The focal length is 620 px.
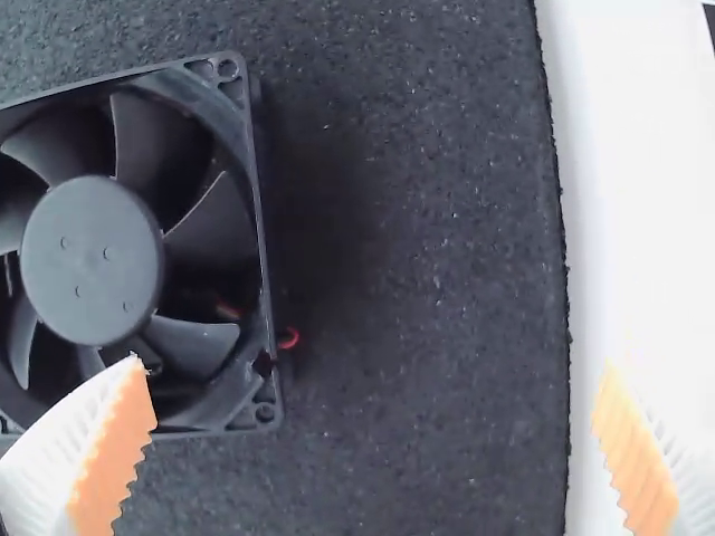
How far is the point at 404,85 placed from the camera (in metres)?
0.166

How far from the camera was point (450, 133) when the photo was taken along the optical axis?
169mm

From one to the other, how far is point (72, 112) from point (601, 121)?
0.506 ft

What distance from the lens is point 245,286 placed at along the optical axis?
5.96 inches

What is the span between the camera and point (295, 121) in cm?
16.6

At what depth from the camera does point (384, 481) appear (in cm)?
18.4

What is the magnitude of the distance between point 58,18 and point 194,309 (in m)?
0.108

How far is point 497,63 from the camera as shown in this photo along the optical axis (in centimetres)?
16.7

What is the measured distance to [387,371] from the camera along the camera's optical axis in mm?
178

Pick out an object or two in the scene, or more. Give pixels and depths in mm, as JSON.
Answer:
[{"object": "black mat", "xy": [425, 168], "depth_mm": 170}, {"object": "cooling fan", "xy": [124, 247], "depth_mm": 138}]

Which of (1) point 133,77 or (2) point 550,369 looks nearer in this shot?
(1) point 133,77

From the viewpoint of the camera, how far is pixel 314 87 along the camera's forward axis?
0.165m

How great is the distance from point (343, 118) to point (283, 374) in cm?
7.5

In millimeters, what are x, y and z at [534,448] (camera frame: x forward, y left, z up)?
(185, -54, -54)

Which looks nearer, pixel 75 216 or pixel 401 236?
pixel 75 216

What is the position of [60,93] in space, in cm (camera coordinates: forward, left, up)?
(13.2, 7.8, 4.8)

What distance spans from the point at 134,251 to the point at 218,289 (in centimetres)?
2.5

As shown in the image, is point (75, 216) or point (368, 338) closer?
point (75, 216)
